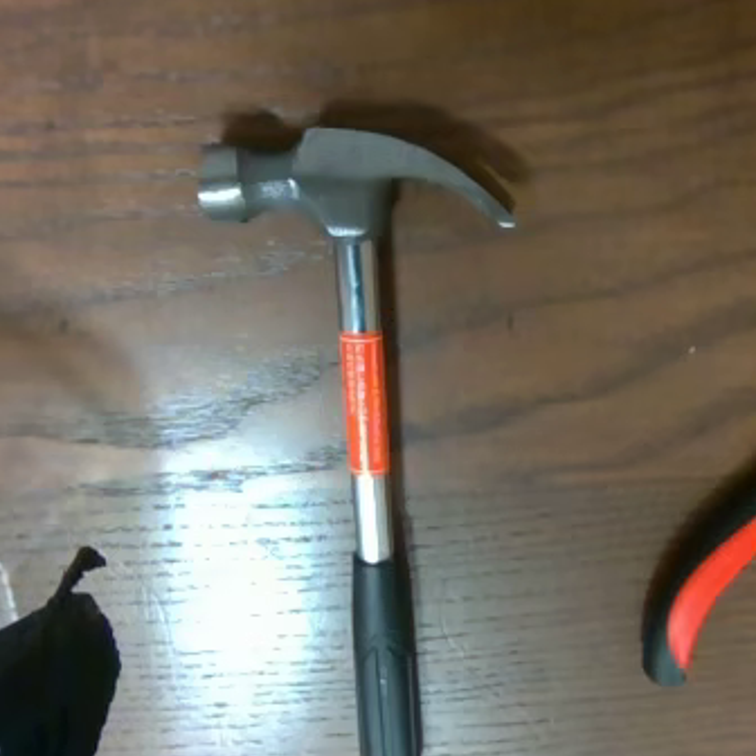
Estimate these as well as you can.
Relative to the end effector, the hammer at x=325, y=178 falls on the left.
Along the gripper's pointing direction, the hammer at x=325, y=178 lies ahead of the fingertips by 3.3 inches.
